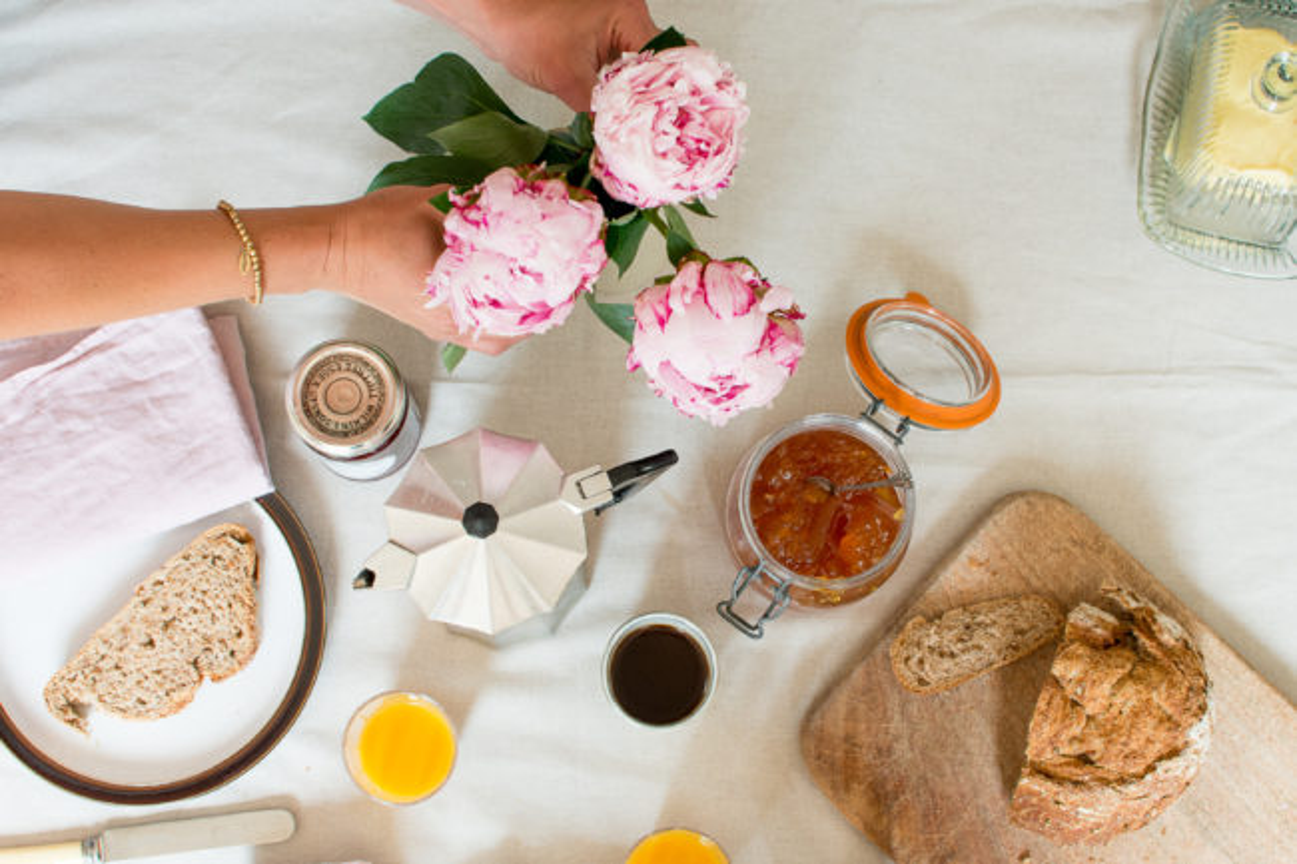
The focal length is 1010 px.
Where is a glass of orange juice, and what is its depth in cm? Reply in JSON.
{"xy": [400, 747], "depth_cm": 63.3}
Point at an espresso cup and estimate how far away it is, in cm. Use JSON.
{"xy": [659, 669], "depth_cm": 64.3}
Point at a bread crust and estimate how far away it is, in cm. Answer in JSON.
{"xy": [1114, 725], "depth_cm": 60.0}
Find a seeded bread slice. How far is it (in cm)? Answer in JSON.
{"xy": [168, 635], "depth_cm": 62.4}
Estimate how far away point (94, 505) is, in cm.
60.7
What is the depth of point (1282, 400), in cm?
68.7
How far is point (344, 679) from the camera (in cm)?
65.0
